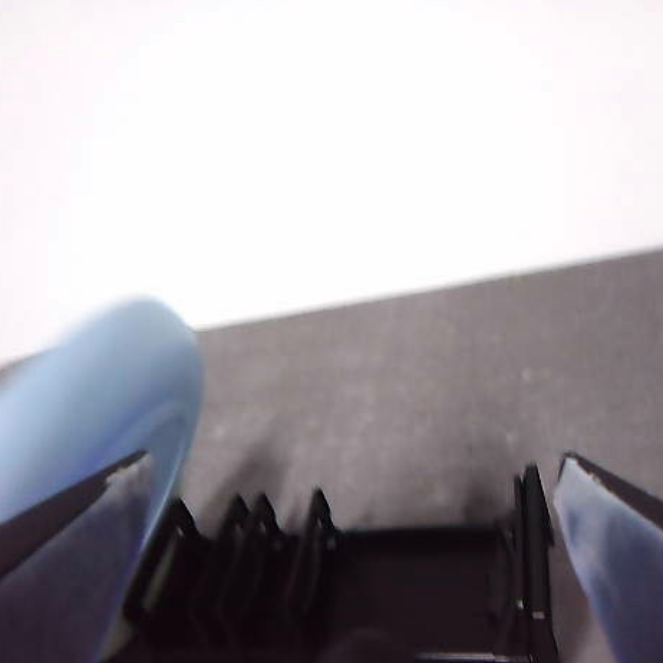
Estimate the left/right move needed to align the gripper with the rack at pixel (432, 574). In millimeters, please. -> 60 mm to the right
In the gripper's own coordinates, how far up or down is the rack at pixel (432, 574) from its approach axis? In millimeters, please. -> 282 mm down
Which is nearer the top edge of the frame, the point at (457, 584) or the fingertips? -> the fingertips
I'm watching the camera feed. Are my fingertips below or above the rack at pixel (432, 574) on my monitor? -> above
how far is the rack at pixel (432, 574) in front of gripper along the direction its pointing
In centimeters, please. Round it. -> 29 cm
